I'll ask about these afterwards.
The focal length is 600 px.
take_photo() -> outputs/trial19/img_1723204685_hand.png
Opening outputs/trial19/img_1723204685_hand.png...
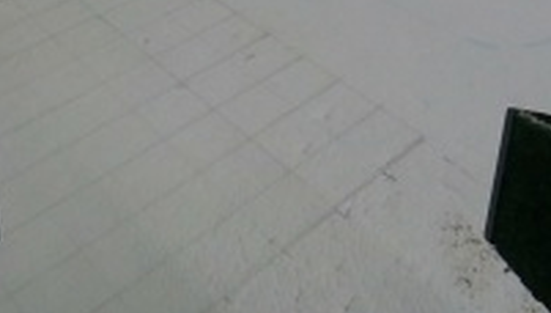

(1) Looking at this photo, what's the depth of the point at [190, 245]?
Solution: Roughly 18.2 centimeters.
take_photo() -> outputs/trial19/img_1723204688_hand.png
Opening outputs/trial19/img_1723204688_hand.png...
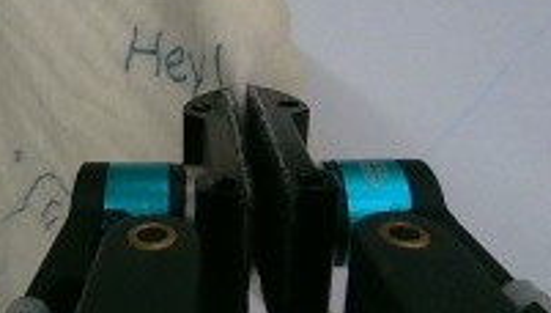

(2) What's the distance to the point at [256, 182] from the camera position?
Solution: 9.9 centimeters, roughly.
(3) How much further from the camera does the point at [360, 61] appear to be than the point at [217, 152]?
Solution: About 12.2 centimeters further away.
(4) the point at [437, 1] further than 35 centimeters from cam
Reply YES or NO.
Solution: NO.
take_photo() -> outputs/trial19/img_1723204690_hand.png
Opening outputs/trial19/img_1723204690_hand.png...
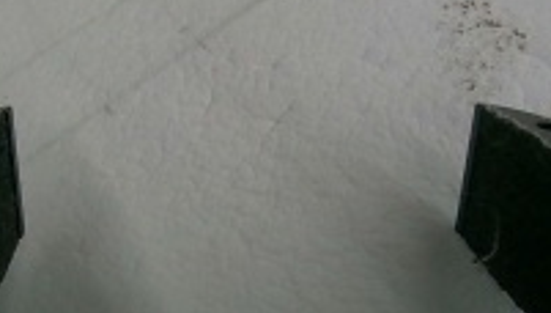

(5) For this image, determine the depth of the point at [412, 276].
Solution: 10.4 centimeters or so.
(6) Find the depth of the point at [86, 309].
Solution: It's roughly 9.9 centimeters from the lens.
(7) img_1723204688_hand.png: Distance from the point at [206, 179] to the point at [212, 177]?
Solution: Roughly 0.1 centimeters in a straight line.
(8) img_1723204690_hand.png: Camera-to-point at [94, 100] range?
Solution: That's 11.6 centimeters.
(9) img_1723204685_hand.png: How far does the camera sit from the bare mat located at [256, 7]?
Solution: I'd estimate 26.8 centimeters.
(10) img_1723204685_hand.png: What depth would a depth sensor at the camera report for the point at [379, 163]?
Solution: 21.2 centimeters or so.
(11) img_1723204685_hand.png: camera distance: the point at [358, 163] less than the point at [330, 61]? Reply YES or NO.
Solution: YES.
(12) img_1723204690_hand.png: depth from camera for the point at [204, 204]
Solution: Depth: 10.8 centimeters.
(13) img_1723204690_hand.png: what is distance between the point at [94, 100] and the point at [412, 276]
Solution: Straight line: 6.7 centimeters.
